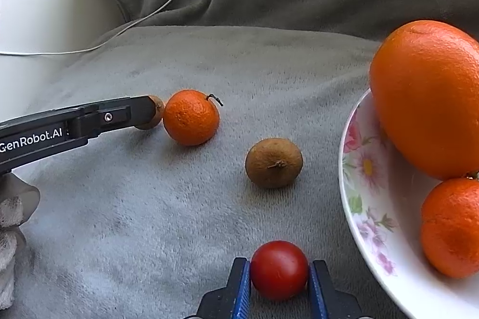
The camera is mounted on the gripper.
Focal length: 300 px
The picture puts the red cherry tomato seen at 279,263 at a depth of 11.4 cm.
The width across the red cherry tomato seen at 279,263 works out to 2.3 cm.
